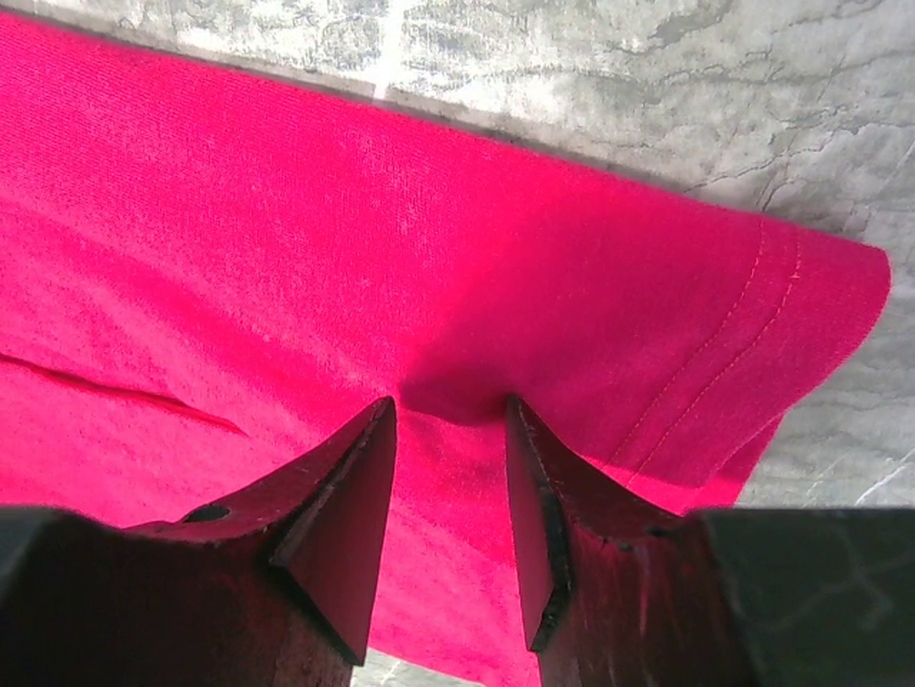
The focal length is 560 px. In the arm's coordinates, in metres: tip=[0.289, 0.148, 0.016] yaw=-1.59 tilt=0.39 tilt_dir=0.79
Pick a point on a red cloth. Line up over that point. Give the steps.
Red cloth: at (246, 256)
Going straight down, the gripper lands at: (449, 410)
Gap right in the image: about -0.046 m
Gap up in the image: about 0.042 m
Image right, in the arm's axes = (cos(yaw), sin(yaw)) = (cos(-1.59), sin(-1.59)) = (-0.019, -1.000)
Image up, in the arm's axes = (-sin(yaw), cos(yaw)) = (1.000, -0.019)
Move = gap right * image right + gap up * image up = -0.046 * (-0.019, -1.000) + 0.042 * (1.000, -0.019) = (0.043, 0.045) m
New position = tip + move = (0.289, 0.148) + (0.043, 0.045) = (0.332, 0.193) m
Distance to move = sqrt(0.043^2 + 0.045^2) = 0.062 m
Lined up already (within 0.02 m)? 0.062 >= 0.02, so no
